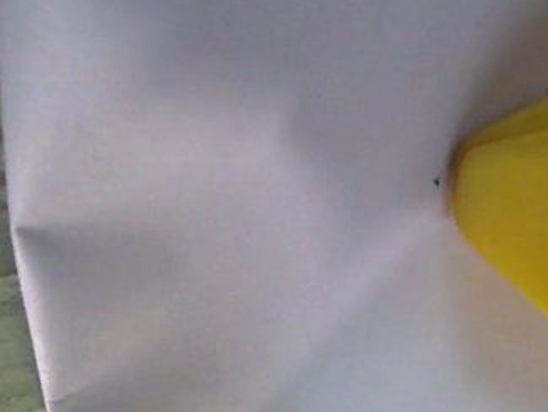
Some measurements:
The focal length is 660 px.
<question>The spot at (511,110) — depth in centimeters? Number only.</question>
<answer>11.7</answer>
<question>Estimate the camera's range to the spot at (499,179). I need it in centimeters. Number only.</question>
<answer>9.9</answer>
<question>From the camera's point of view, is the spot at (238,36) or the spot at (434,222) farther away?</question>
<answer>spot at (434,222)</answer>
